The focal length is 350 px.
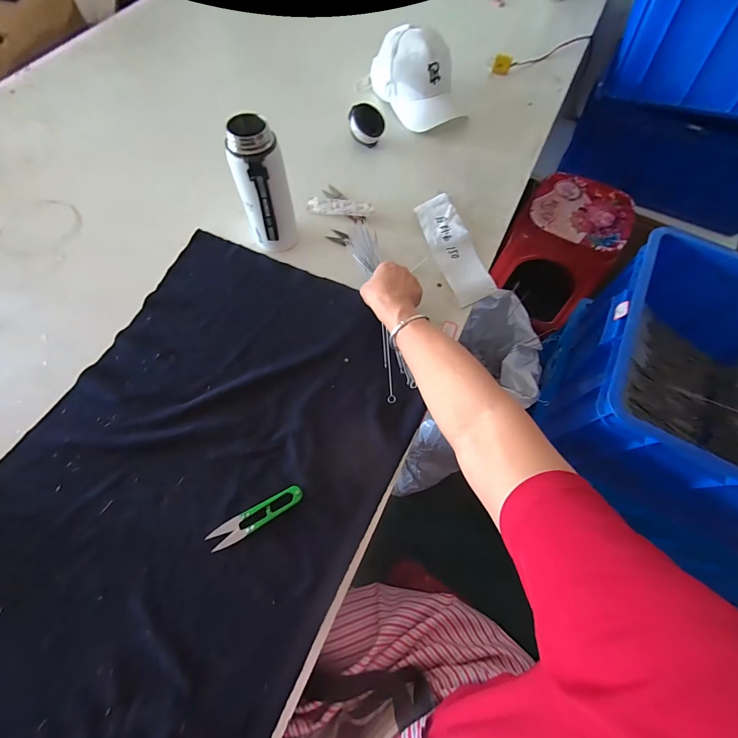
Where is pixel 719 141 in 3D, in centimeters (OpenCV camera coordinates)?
(104.9, -68.1, 103.3)

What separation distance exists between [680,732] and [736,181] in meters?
1.575

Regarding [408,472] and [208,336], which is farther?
[408,472]

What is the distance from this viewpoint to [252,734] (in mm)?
345

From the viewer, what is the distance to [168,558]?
409 mm

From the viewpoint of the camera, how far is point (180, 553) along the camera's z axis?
0.413m

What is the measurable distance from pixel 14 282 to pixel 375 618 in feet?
2.507

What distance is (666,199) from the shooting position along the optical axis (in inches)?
47.40

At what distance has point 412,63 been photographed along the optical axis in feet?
2.410

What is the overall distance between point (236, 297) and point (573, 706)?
588 mm

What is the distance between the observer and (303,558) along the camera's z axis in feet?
1.369

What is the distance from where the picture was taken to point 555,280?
4.394 feet

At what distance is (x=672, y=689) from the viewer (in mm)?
148

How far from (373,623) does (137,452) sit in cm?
37.9

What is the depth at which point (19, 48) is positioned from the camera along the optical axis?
99.0 centimetres

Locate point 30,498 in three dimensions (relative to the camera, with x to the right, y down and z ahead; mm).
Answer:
(-422, 162, 431)

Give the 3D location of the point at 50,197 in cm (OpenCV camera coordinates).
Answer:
(-60.3, -32.4, 65.3)

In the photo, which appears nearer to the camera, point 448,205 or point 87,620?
point 87,620

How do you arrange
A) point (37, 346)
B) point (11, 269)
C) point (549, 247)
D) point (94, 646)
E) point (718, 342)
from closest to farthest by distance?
1. point (94, 646)
2. point (37, 346)
3. point (11, 269)
4. point (718, 342)
5. point (549, 247)

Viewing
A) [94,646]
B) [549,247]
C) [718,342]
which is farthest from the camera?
[549,247]

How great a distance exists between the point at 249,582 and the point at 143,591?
11.7 cm

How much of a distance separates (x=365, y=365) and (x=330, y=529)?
22.7cm

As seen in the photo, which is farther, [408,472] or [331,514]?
[408,472]
